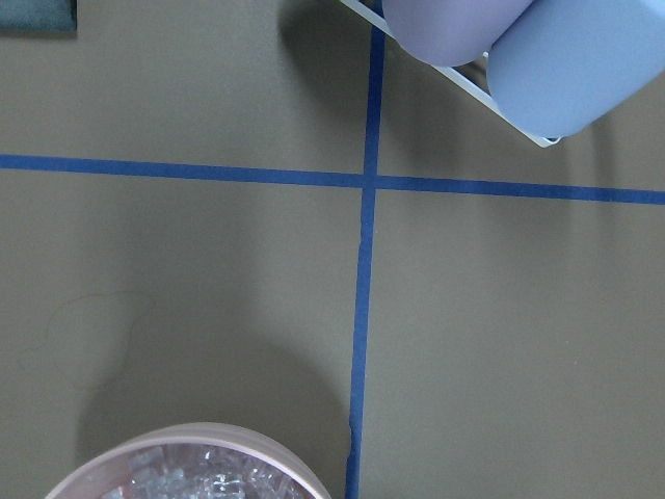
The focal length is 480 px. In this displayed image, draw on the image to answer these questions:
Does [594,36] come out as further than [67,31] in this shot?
No

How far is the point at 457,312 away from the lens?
360 mm

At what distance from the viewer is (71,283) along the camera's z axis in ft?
1.146

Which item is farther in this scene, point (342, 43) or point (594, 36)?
point (342, 43)

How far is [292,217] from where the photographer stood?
353mm

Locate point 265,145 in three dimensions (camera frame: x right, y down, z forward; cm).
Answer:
(-5.0, -7.5, 35.1)

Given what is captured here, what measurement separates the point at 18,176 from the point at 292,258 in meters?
0.206

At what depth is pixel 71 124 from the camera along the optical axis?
0.345 meters

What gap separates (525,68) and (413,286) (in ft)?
0.543

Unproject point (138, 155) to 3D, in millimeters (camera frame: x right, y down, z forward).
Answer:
(-141, -67, 348)

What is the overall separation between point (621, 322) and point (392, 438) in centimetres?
19.5

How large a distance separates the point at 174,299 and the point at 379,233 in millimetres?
159

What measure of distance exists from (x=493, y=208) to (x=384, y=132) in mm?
98

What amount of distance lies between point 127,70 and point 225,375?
0.765 ft

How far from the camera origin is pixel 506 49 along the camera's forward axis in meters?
0.271

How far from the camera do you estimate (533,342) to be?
1.189 ft

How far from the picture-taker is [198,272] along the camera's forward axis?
13.87 inches

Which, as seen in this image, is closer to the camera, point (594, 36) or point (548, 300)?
point (594, 36)

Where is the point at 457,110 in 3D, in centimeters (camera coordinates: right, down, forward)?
(9.1, -10.1, 35.5)

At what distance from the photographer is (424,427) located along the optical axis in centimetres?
36.2

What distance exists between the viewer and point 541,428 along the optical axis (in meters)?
0.365
